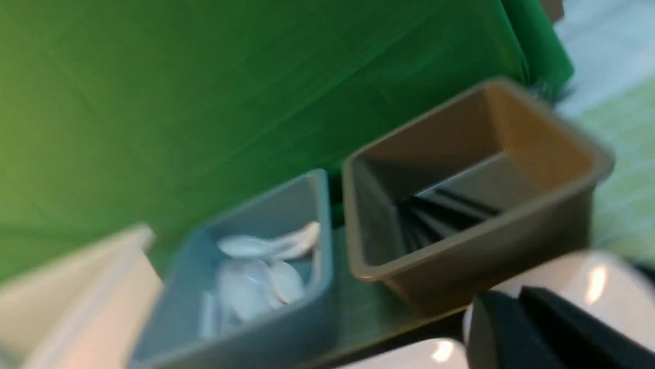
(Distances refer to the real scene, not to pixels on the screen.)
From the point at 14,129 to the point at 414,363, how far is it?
61.7 cm

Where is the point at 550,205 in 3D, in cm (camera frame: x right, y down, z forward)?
(17.8, 1.7, 39.0)

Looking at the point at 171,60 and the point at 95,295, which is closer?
the point at 95,295

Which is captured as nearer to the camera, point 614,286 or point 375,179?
point 614,286

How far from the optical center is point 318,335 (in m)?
0.488

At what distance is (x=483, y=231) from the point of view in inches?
15.83

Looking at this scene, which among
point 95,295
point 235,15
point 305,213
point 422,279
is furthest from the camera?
point 305,213

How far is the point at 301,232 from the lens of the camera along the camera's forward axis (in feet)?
2.205

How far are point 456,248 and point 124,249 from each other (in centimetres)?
41.5

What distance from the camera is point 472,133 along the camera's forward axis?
0.656 meters

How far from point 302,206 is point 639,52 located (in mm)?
518

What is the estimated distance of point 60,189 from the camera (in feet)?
2.377

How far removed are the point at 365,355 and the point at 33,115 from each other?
0.547 metres

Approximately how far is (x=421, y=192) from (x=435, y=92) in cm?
13.6

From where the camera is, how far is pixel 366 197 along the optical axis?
0.575m

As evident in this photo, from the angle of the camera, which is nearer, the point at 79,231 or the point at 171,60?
the point at 171,60

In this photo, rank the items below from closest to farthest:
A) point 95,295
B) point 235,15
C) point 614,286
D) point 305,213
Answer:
point 614,286, point 95,295, point 235,15, point 305,213

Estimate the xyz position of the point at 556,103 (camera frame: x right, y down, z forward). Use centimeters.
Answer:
(32.4, -11.4, 69.9)

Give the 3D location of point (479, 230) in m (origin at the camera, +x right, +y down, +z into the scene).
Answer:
(0.125, 0.038, 0.403)

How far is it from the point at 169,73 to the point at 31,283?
38.5 centimetres

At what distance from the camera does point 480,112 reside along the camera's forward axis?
64.5 centimetres

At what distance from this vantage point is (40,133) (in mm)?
688

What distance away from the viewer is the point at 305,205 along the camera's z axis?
69.9cm
